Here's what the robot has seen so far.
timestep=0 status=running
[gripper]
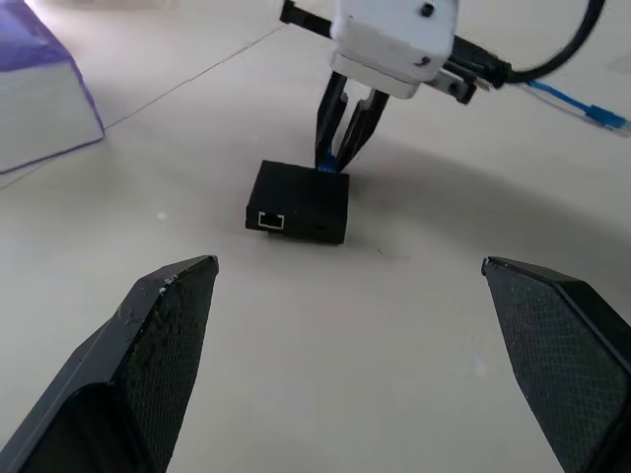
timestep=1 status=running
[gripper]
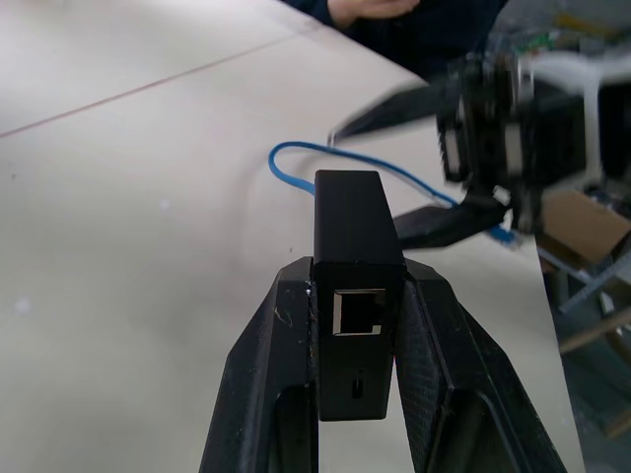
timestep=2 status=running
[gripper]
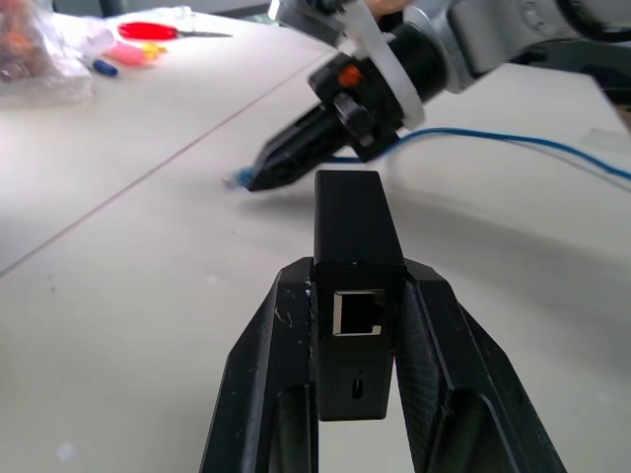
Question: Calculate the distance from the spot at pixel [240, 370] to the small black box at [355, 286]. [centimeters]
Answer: 3.0 cm

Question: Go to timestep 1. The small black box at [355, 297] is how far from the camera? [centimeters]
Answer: 8.3 cm.

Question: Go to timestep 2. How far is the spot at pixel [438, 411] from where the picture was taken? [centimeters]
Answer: Its depth is about 6.1 cm.

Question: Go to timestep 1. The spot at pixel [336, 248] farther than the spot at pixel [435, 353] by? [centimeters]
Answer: Just about 2.2 cm.

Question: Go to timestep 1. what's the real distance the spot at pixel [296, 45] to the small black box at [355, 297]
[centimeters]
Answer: Roughly 47.7 cm in a straight line.

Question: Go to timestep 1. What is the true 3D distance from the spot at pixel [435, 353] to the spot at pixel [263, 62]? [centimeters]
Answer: ~40.5 cm

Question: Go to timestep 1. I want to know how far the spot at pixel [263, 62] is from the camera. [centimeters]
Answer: Looks like 40.5 cm.

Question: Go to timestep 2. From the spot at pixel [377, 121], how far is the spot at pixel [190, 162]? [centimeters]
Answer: About 15.8 cm.

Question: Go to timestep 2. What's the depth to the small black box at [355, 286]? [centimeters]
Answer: 8.2 cm, roughly.

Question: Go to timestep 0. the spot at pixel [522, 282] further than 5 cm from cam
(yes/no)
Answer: yes

